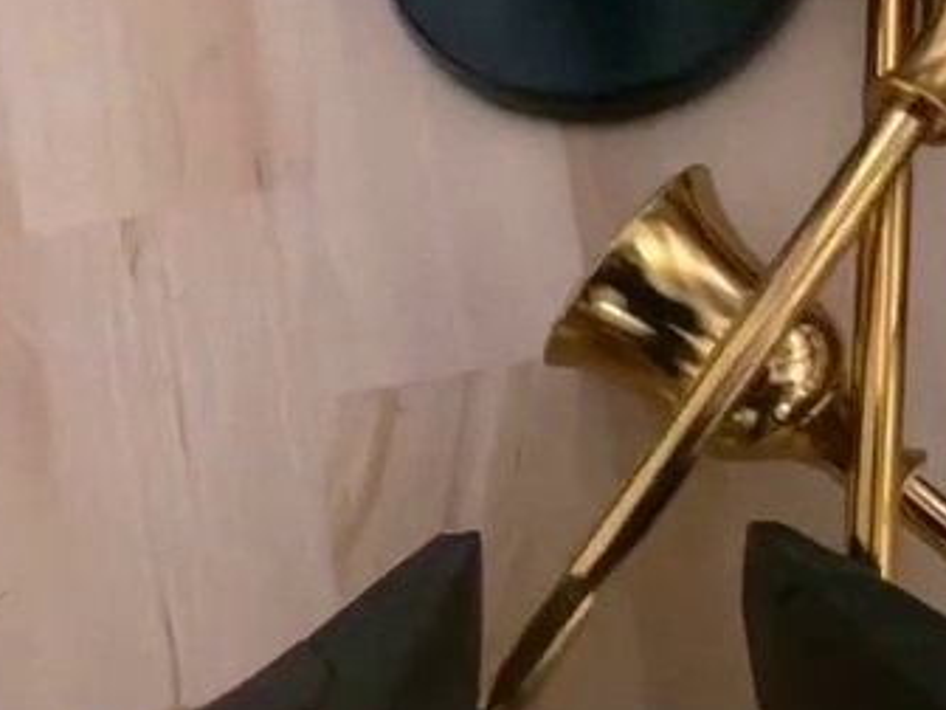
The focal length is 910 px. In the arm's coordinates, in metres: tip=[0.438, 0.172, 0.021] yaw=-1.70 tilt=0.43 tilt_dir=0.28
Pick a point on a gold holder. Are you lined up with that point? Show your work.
Gold holder: at (691, 319)
Spot straight below the gripper: (624, 559)
Offset right in the image ~ 0.007 m
Offset up in the image ~ 0.028 m
Image right, in the arm's axes = (cos(yaw), sin(yaw)) = (cos(-1.70), sin(-1.70)) = (-0.129, -0.992)
Image up, in the arm's axes = (-sin(yaw), cos(yaw)) = (0.992, -0.129)
Move = offset right * image right + offset up * image up = 0.007 * (-0.129, -0.992) + 0.028 * (0.992, -0.129) = (0.027, -0.011) m
Goal = tip + move = (0.438, 0.172) + (0.027, -0.011) = (0.465, 0.161) m
Length of the move = sqrt(0.027**2 + (-0.011)**2) = 0.029 m
Lined up (within 0.02 m)? 0.029 >= 0.02, so no
